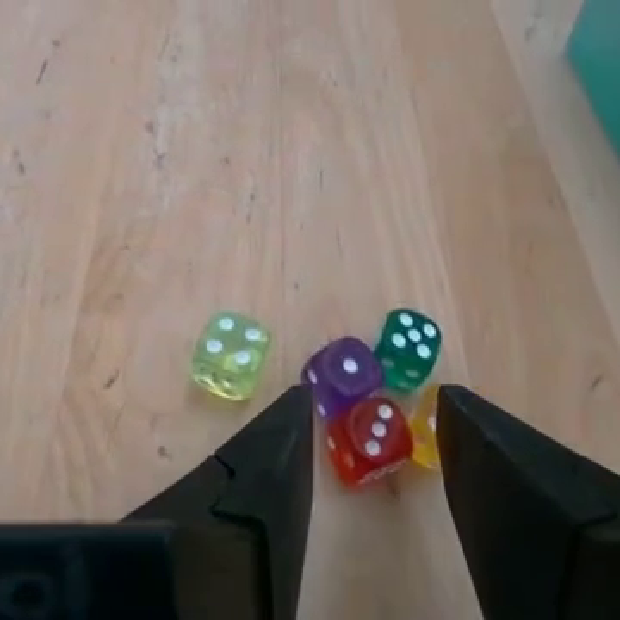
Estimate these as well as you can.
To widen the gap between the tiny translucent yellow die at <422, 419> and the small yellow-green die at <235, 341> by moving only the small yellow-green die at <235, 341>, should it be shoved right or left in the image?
Left.

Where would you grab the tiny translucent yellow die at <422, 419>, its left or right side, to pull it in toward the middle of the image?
Left.

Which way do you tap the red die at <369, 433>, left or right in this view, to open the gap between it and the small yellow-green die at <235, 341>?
Right.

